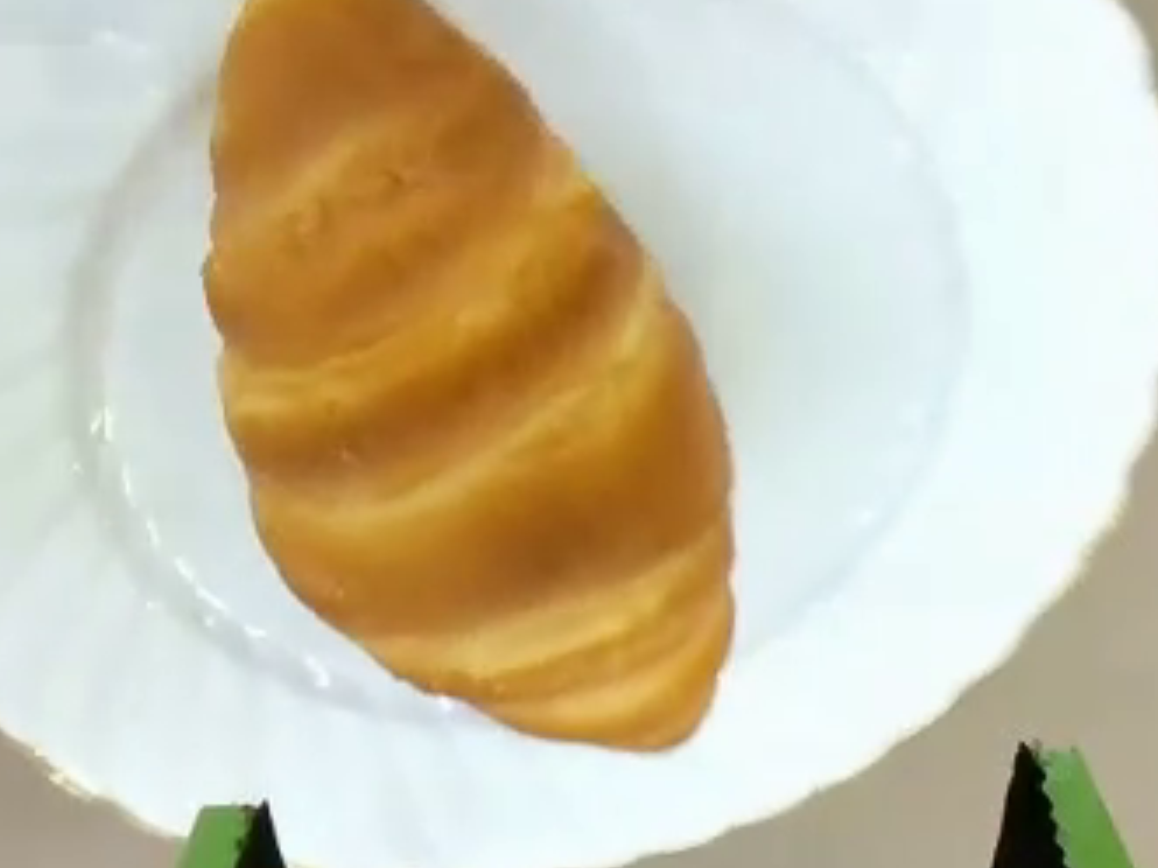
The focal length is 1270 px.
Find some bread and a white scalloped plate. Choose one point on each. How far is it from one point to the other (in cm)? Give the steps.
Bread: pixel (463, 390), depth ≈ 15.6 cm
White scalloped plate: pixel (844, 68), depth ≈ 17.3 cm
Difference in the image plane ≈ 7.2 cm
Depth difference = 17.3 − 15.6 = 1.7 cm
Straight-line distance = √(difference in the image plane² + depth difference²) = √(7.2² + 1.7²) = 7.4 cm
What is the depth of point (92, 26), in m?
0.151
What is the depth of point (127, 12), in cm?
15.0
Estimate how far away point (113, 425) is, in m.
0.190
